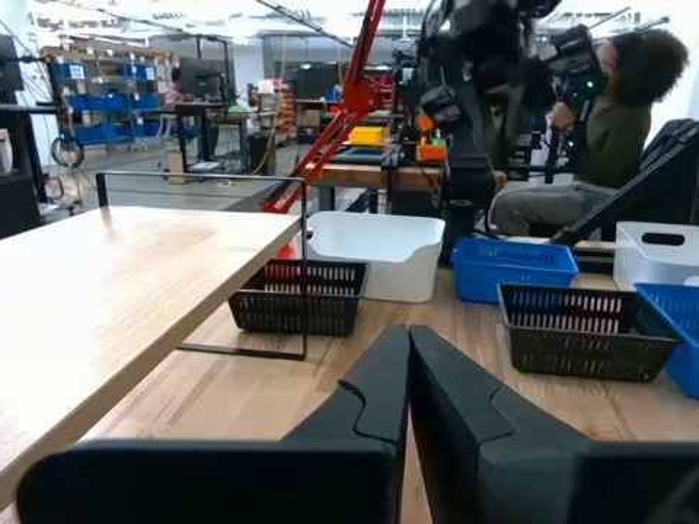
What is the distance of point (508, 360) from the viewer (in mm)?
475

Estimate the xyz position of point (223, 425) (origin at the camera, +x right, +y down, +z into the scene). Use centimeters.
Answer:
(-10.3, 13.4, 38.9)

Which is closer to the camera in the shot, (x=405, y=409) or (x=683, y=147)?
(x=405, y=409)

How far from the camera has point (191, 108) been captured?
367.2 cm

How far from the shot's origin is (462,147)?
68.2 cm

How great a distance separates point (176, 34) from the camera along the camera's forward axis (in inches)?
146.71

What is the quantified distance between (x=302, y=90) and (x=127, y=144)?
149.2cm

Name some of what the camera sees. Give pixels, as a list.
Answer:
- person [625, 118]

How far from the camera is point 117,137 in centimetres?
384.9

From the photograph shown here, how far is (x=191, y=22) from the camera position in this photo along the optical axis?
145.26 inches

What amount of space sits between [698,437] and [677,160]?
1.476 ft

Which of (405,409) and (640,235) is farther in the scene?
(640,235)

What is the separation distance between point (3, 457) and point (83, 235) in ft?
0.902

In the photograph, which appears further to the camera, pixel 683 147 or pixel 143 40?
pixel 143 40

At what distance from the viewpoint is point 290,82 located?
3.779 meters

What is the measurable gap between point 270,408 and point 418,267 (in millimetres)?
263

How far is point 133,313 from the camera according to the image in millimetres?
255

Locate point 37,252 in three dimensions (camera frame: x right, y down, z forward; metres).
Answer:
(-0.228, -0.007, 0.353)
